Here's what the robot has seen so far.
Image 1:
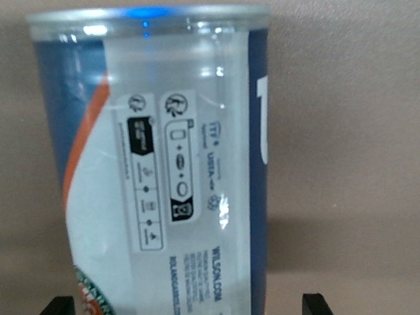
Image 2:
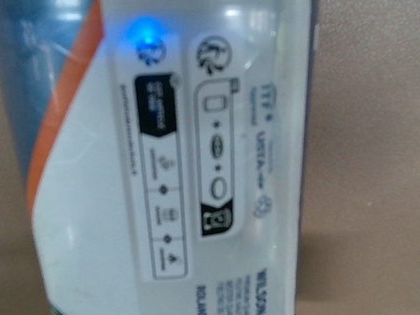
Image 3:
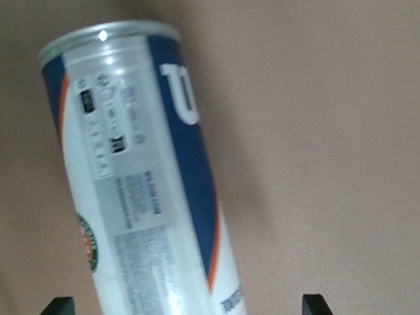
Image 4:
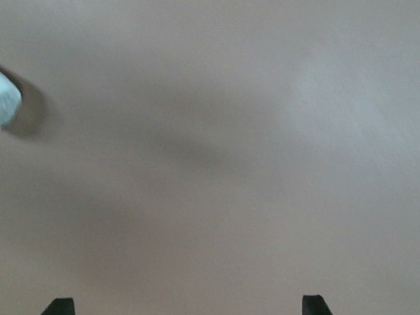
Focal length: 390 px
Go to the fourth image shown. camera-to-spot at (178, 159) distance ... 19.2 inches
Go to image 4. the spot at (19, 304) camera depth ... 22.0 inches
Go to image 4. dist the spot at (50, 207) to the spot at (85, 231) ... 2.3 inches
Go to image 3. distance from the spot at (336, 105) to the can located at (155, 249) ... 5.9 inches
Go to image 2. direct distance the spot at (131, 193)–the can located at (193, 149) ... 0.6 inches
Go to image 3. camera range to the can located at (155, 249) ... 6.5 inches
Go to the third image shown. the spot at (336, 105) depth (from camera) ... 9.7 inches
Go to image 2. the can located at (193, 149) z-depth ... 2.8 inches
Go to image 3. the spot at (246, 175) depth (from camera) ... 9.7 inches
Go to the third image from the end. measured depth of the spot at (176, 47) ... 2.7 inches
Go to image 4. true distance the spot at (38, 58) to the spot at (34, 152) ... 4.9 inches
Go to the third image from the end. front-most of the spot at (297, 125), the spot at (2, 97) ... the spot at (297, 125)
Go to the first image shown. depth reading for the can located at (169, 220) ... 4.3 inches
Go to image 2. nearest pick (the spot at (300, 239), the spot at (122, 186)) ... the spot at (122, 186)
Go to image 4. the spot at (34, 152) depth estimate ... 20.4 inches
